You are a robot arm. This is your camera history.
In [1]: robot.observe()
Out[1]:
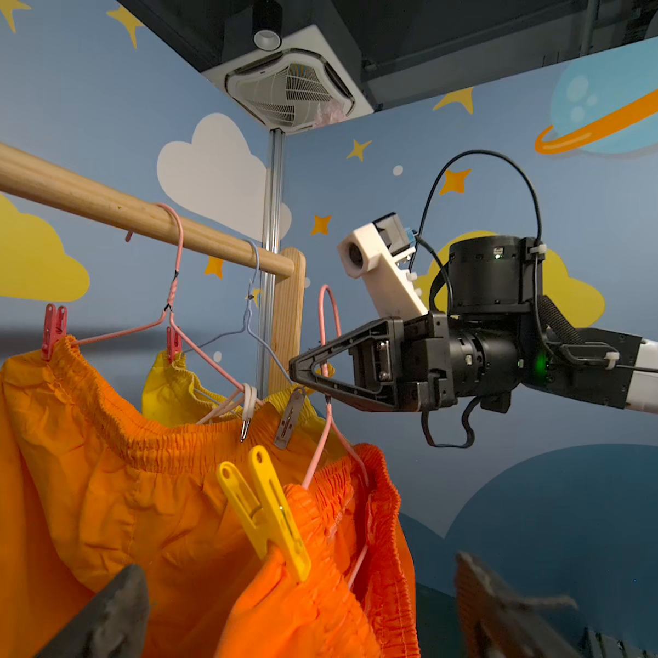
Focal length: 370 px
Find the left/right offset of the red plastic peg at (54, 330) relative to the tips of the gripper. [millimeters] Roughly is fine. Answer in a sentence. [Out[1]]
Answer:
Laterally, the red plastic peg at (54, 330) lies away from the gripper tips by 250 millimeters to the left.
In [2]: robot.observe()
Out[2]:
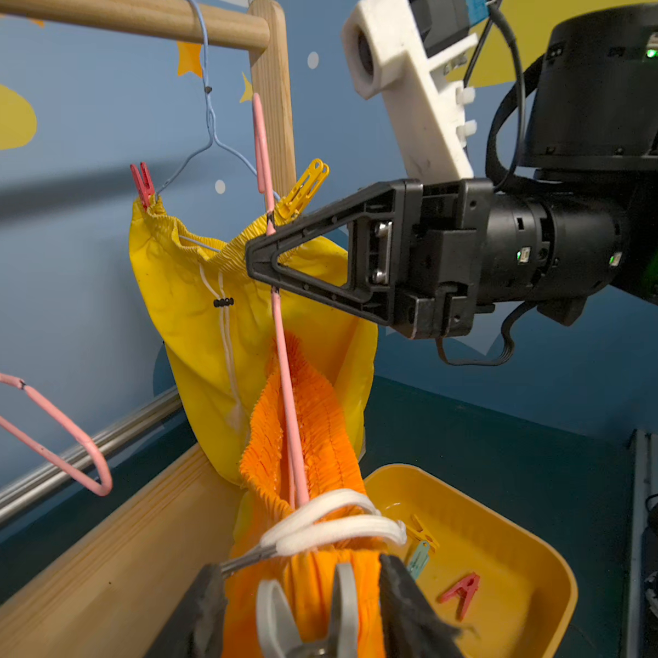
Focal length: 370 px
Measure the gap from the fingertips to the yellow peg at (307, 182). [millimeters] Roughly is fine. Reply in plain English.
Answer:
Distance from the fingertips to the yellow peg at (307, 182): 306 millimeters.
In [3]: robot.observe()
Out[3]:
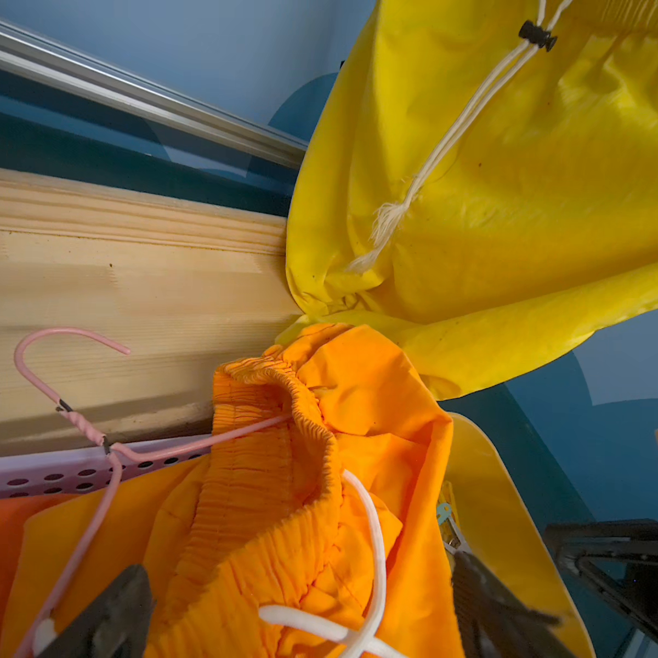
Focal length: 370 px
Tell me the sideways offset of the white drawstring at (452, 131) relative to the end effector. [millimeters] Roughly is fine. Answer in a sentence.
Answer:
I need to move sideways to line up with the white drawstring at (452, 131), and the move is 119 millimeters to the right.
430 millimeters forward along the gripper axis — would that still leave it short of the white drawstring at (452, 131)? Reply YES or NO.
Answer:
NO
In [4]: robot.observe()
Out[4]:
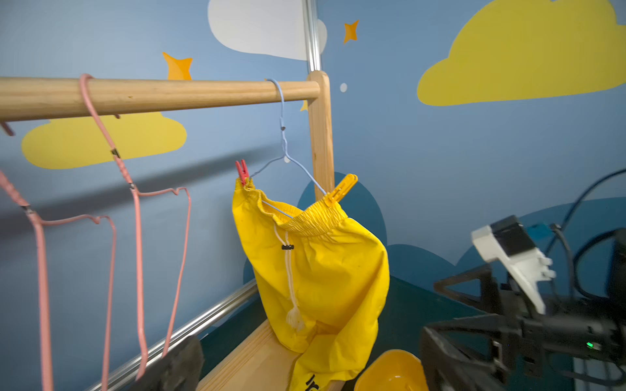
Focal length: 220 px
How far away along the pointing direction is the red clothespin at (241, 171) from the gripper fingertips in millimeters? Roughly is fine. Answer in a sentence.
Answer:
Along the tool axis, the red clothespin at (241, 171) sits beyond the tool tip by 384 millimeters.
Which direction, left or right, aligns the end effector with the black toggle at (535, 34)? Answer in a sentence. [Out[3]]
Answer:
To grasp the black toggle at (535, 34), the jaws have to slide right.
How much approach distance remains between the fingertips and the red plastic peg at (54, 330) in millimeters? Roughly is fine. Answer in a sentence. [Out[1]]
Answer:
The fingertips would draw level with the red plastic peg at (54, 330) after a forward move of 285 millimeters.
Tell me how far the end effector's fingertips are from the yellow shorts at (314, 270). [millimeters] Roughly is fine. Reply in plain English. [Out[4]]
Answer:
Distance from the fingertips to the yellow shorts at (314, 270): 292 millimeters.
